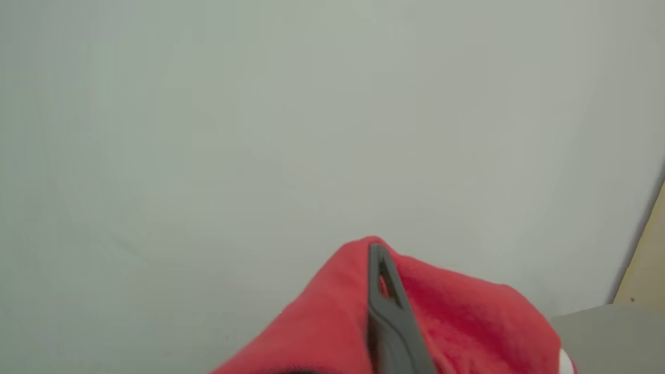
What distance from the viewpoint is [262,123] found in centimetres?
53.2

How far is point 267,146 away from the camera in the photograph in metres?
0.541

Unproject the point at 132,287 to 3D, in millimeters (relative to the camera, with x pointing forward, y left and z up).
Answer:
(535, 304, -153)

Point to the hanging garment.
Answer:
(470, 332)

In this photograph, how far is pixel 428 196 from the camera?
0.635m

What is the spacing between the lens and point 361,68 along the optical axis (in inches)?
21.66

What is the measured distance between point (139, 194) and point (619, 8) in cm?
92.2

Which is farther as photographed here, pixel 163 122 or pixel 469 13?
pixel 469 13

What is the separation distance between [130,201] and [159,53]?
202 millimetres

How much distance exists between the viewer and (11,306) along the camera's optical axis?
19.50 inches

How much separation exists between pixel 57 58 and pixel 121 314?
0.359 m

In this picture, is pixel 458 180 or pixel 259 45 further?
pixel 458 180

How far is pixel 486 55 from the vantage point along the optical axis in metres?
0.598

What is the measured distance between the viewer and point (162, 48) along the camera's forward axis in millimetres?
480

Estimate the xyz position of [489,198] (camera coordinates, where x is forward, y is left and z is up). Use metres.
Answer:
(0.675, -0.318, -0.022)

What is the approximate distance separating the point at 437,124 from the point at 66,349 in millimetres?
697

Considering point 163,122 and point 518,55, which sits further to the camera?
point 518,55

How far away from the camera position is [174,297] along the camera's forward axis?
1.825 ft
